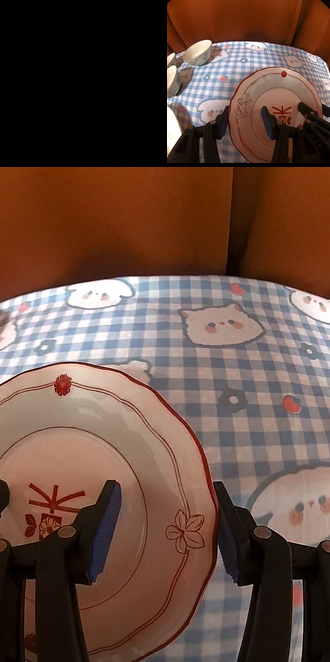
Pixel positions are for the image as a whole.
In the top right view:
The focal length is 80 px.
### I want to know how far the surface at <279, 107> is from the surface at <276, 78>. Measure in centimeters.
5.2 centimeters

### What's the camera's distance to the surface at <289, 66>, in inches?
10.9 inches

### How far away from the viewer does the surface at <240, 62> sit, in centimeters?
27.2 centimeters

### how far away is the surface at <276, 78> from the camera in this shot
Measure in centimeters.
13.6 centimeters

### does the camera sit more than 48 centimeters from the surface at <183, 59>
no

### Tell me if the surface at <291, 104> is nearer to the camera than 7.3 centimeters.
no

